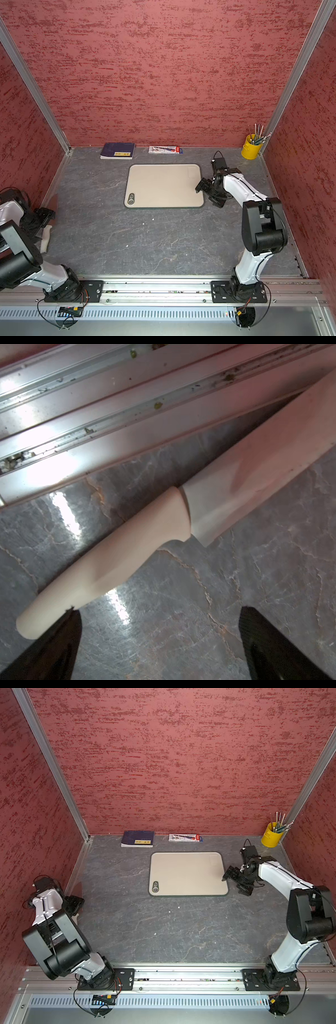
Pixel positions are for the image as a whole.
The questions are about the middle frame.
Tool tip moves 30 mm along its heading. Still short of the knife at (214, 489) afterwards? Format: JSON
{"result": true}
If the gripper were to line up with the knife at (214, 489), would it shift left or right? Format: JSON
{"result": "right"}
